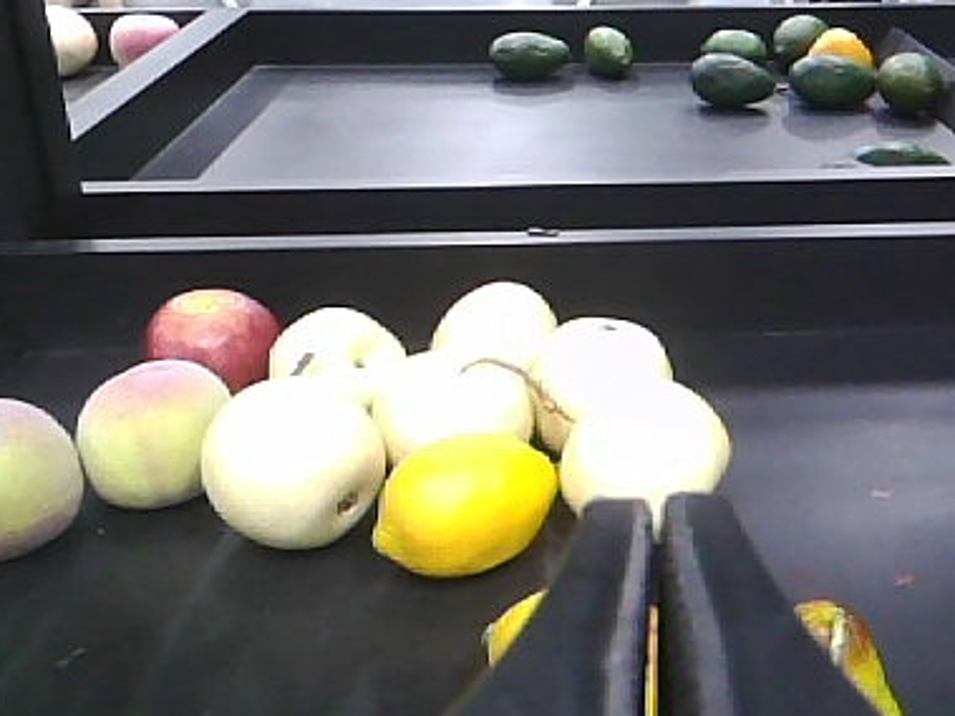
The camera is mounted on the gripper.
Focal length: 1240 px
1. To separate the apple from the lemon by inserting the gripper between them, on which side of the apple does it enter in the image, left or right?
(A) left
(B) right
(B)
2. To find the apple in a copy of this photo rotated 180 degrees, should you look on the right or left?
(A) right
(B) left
(A)
